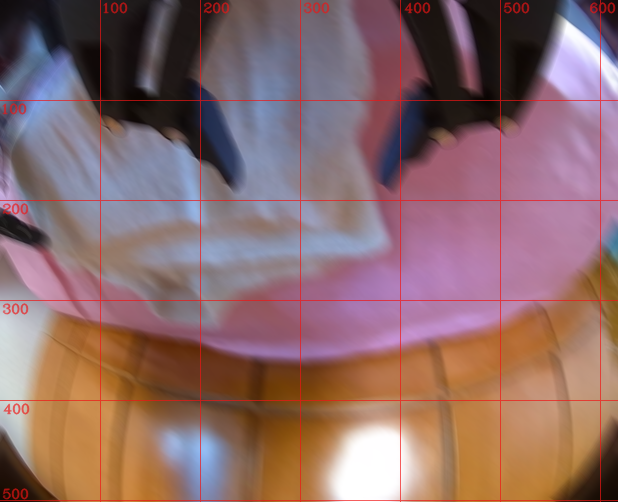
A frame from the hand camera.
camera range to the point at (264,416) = 16 inches
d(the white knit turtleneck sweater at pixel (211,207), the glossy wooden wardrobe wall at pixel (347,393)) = 18 inches
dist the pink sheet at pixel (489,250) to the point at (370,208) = 8 inches
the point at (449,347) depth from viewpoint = 17 inches
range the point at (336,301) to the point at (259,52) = 12 inches
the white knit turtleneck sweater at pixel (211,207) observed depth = 7 inches
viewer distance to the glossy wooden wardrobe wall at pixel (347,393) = 17 inches
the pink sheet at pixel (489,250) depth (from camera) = 10 inches
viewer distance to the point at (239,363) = 20 inches
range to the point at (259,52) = 4 inches
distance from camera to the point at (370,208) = 8 inches
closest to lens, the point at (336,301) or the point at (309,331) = the point at (336,301)
